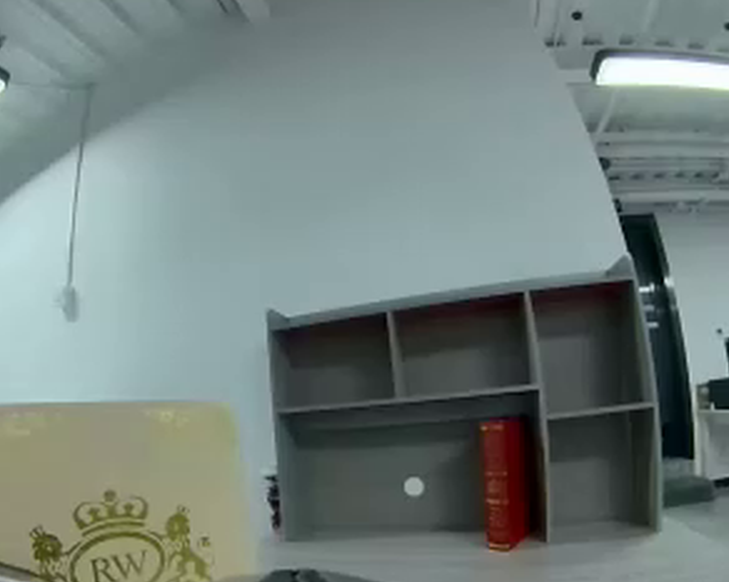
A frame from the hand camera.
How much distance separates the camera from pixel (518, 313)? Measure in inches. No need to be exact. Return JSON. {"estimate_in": 36}
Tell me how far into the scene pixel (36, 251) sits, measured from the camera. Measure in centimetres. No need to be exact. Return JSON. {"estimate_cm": 143}
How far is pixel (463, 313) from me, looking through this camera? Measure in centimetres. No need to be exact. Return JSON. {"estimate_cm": 93}
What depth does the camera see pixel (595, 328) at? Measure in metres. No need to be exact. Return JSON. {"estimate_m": 0.85}
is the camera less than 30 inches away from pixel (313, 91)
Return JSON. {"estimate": false}
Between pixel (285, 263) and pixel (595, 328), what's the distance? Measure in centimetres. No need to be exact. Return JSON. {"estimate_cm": 83}
